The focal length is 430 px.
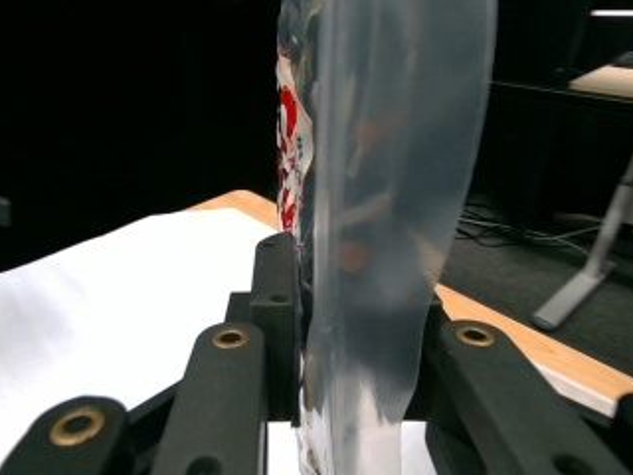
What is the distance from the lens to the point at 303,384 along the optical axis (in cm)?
8.4

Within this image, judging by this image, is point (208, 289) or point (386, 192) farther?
point (208, 289)

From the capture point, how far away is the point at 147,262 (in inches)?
21.13

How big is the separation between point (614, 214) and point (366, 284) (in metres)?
1.671

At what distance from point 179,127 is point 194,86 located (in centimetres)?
13.3

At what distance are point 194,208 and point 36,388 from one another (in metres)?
0.350

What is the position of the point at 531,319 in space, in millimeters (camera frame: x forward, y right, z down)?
(1432, 690, 265)

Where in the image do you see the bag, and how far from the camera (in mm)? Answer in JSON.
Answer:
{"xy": [384, 198], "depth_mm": 62}

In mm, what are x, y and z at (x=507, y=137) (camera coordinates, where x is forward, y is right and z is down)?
(1691, 727, -383)

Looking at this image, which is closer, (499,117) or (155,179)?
(155,179)

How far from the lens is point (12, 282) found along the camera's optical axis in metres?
0.493

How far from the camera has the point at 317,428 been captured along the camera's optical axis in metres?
0.083

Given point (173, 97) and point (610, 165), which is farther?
point (610, 165)

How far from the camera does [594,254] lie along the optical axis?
1.522 metres

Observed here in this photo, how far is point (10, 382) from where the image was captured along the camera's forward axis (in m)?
0.372

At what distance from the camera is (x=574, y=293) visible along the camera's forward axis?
58.81 inches

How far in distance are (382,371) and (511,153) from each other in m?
1.820

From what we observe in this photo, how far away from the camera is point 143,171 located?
4.014 ft
